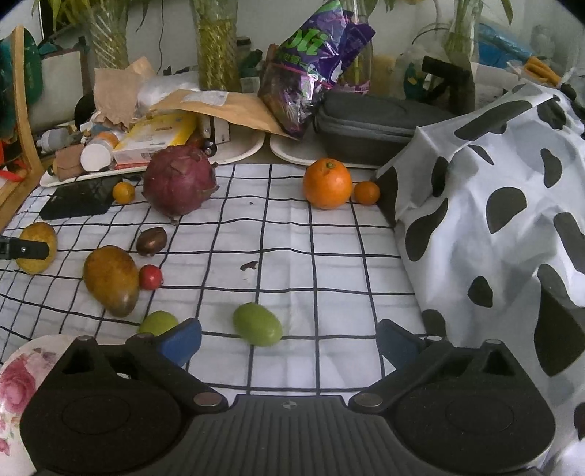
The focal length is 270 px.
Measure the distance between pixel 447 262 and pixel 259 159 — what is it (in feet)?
0.86

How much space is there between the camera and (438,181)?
0.23 meters

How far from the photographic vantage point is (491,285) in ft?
0.57

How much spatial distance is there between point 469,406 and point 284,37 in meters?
1.00

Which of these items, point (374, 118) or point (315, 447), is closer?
point (315, 447)

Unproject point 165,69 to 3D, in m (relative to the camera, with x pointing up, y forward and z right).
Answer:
(0.695, 0.772, -0.463)

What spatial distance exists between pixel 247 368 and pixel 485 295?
189mm

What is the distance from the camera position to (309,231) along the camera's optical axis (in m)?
0.26

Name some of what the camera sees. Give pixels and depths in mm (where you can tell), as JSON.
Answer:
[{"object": "purple dragon fruit", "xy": [178, 185], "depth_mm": 241}, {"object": "red cherry tomato", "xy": [151, 276], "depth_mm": 213}, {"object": "brown mango", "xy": [112, 280], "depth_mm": 188}, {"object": "wooden chair", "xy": [22, 110]}, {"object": "cow-print cloth", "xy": [505, 220], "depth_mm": 185}, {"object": "flowered plate", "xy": [18, 381]}]

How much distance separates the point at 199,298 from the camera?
216 mm

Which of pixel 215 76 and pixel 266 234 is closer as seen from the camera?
pixel 266 234

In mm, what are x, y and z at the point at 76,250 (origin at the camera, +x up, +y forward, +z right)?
(5, 250, -248)

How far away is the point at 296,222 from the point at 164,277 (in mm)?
138

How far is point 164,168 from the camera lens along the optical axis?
235 mm

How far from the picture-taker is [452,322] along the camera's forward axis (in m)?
0.18

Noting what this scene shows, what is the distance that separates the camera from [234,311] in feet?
0.64

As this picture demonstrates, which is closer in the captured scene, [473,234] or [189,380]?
[189,380]

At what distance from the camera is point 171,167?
9.23 inches
